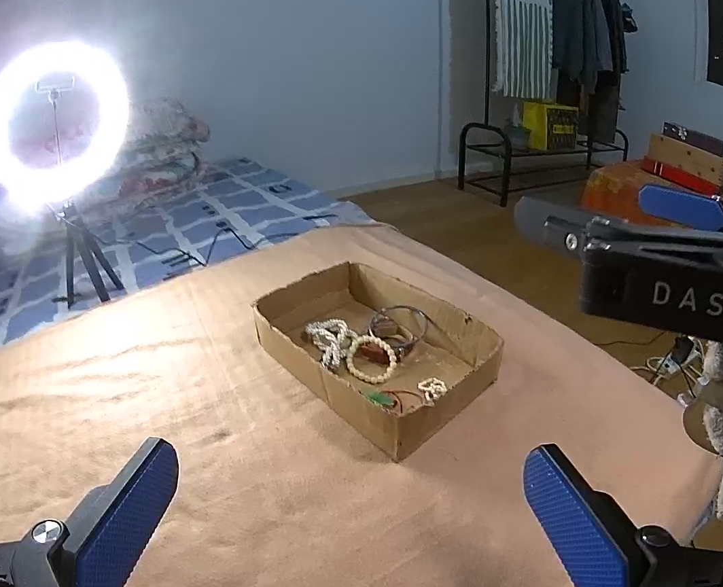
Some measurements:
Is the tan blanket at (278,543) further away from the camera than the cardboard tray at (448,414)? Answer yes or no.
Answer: No.
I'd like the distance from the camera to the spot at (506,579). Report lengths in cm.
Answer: 26.2 cm.
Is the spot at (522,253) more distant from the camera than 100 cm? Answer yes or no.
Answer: Yes.
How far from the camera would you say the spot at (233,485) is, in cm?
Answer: 34.8 cm.
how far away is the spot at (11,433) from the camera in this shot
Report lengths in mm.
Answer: 375 mm.
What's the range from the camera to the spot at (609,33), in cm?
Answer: 171.8 cm.
